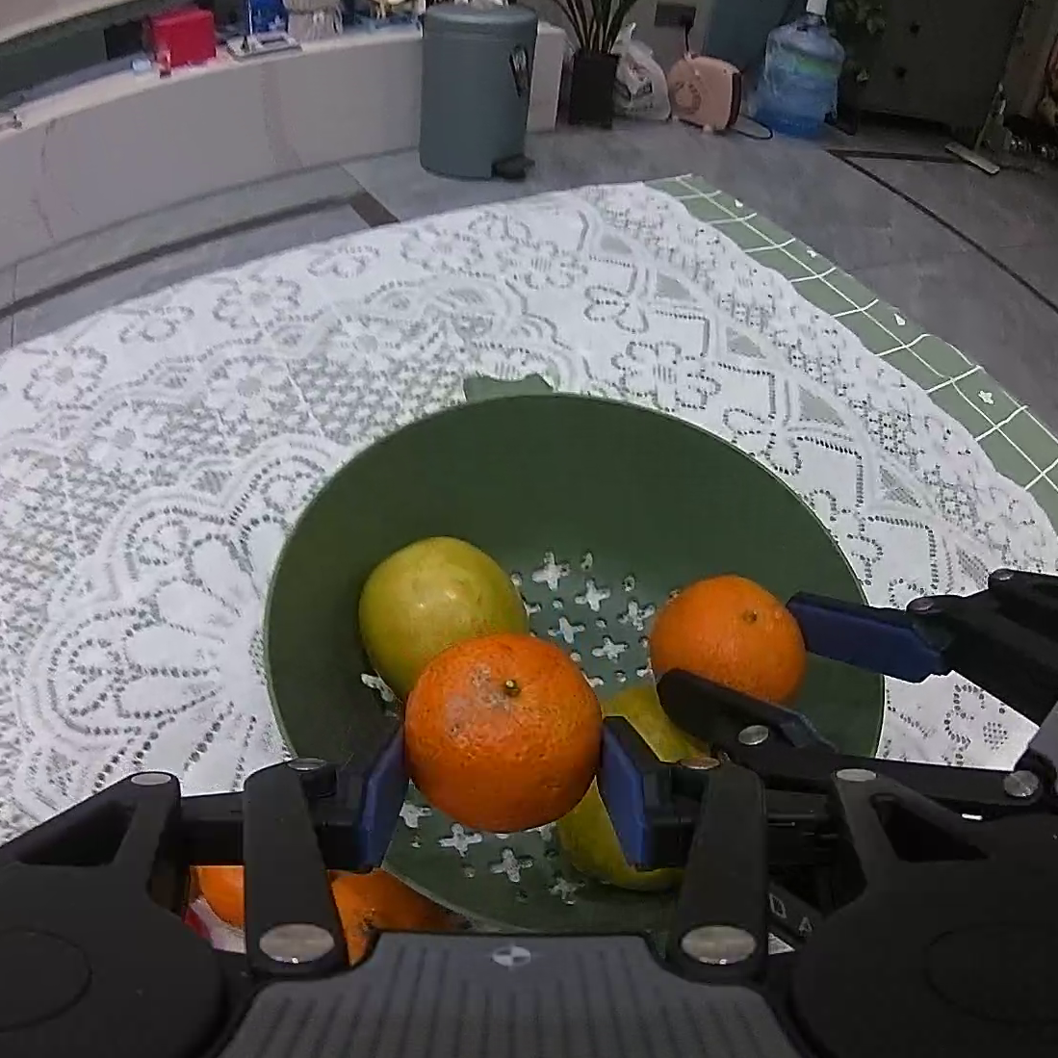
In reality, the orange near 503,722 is 1.5 in wide.
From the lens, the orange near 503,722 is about 5.0 in away.
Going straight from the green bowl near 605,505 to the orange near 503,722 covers 7.0 in.
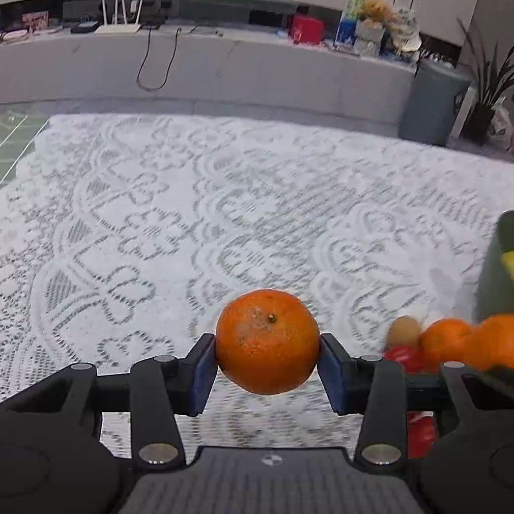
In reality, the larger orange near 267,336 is 1.5 in wide.
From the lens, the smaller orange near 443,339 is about 9.7 in away.
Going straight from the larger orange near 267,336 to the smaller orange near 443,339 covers 6.8 in.
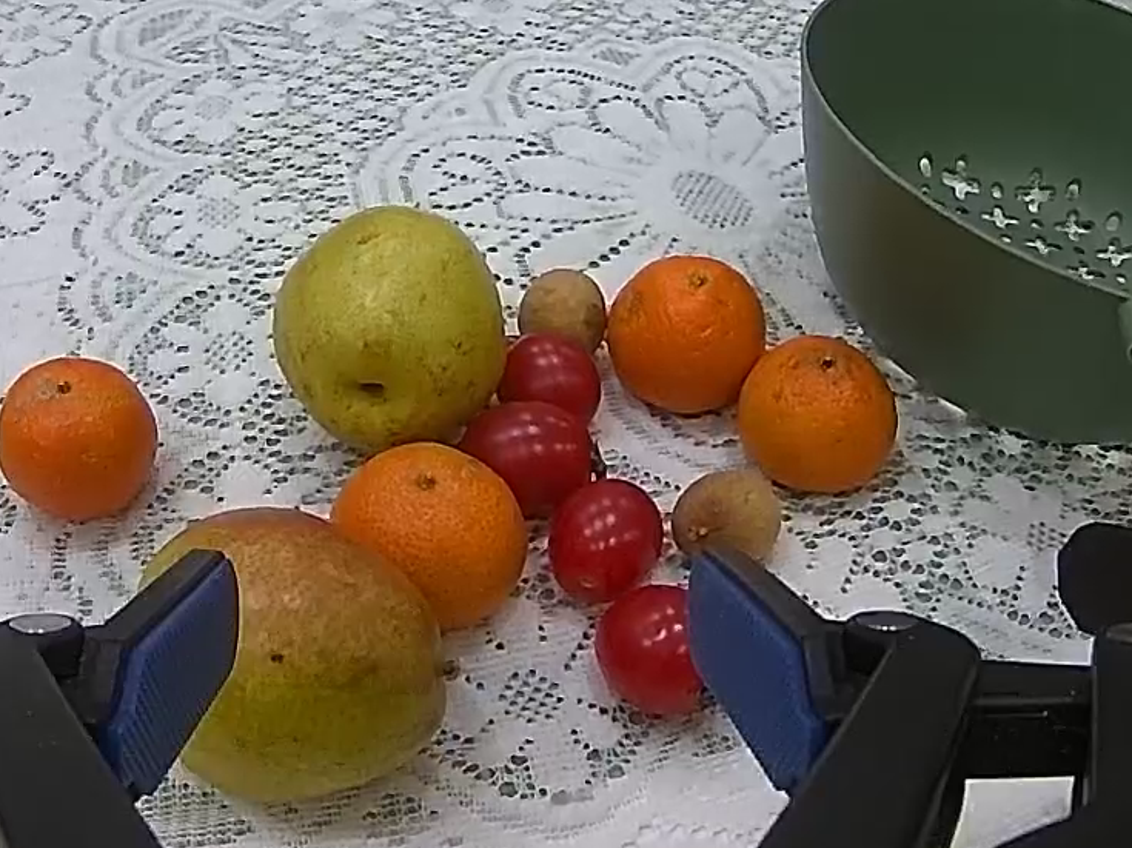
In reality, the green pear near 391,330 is 2.4 in wide.
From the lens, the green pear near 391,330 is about 11.1 in away.
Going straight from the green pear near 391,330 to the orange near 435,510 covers 1.9 in.
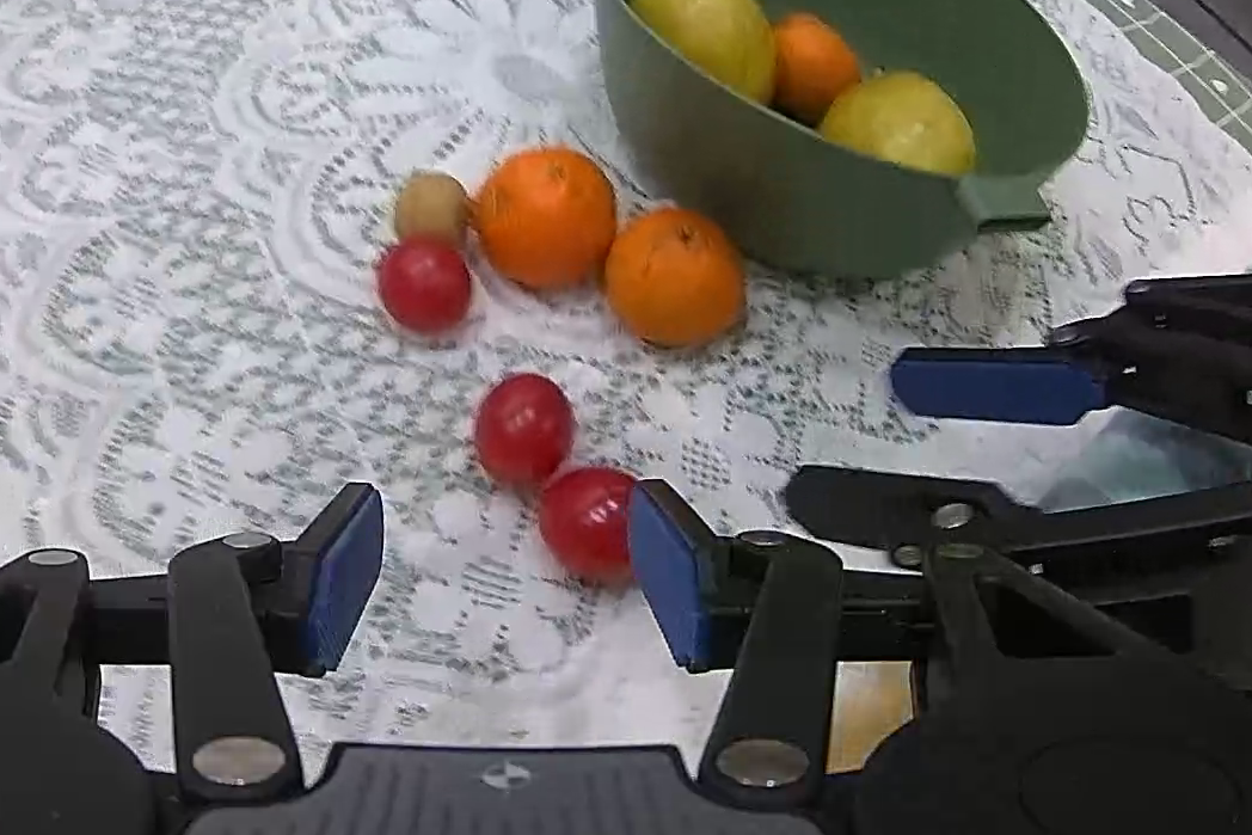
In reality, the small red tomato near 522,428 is 1.2 in wide.
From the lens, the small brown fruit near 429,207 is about 11.1 in away.
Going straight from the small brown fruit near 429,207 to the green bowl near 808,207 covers 4.6 in.
